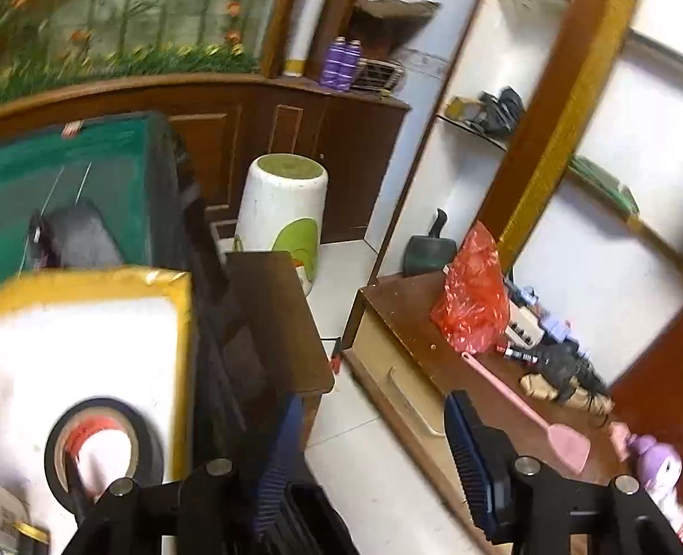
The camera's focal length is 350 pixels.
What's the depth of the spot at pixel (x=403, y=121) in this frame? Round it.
141 centimeters
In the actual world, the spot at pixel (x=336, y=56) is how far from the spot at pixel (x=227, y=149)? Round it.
56 centimeters
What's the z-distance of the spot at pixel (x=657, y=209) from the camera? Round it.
61 centimeters
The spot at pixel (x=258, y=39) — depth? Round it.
111 centimeters
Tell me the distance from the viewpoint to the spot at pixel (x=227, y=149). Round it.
129 centimeters
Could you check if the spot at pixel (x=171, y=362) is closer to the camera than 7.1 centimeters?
no
